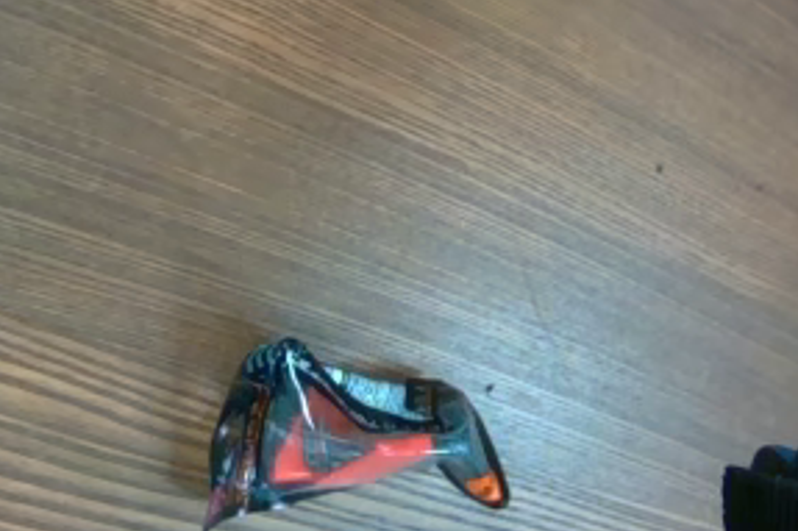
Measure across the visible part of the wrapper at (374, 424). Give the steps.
Actual size ~ 11.0 cm
Opposite edges: (213, 438), (479, 416)
Size in the image = sqrt((479 - 213)**2 + (438 - 416)**2) = 267 px
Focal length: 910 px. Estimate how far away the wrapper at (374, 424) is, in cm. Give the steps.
Depth = focal length * actual size / size in the image = 910 * 11.0 / 267 = 37.5 cm
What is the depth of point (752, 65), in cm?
45.7
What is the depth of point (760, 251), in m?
0.465
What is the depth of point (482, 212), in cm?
39.9
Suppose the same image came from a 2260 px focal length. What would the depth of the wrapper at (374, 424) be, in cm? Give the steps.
Depth = focal length * actual size / size in the image = 2260 * 11.0 / 267 = 93.1 cm
